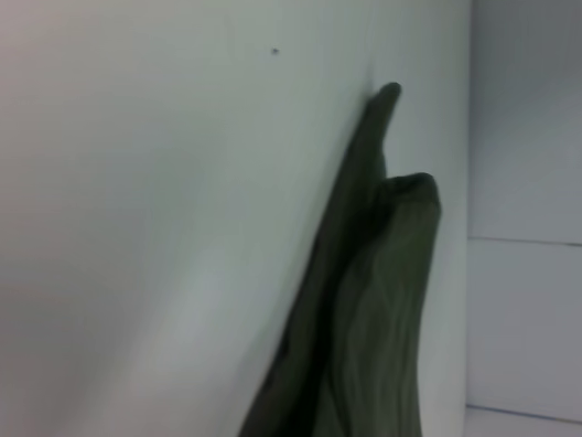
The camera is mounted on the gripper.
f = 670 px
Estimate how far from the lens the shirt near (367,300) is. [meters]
0.276 m
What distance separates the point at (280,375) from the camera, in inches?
9.3 in
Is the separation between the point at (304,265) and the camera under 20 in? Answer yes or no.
yes
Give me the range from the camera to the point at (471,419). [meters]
1.279 m
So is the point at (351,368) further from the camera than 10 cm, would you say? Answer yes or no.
yes
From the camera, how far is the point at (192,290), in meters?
0.167 m
